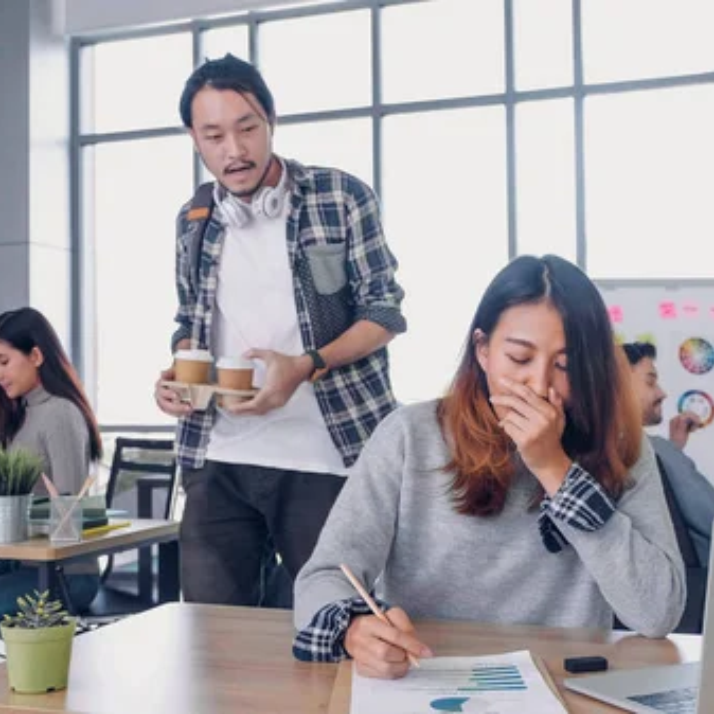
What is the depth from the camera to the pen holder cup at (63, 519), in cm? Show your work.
Edges: (65, 495), (65, 543)
True size across the view ≈ 10.8 cm
Size in the image = 543 − 495 = 48 px
Focal length ≈ 1110 px
Depth = focal length × true size ÷ size in the image = 1110 × 10.8 ÷ 48 = 249.8 cm
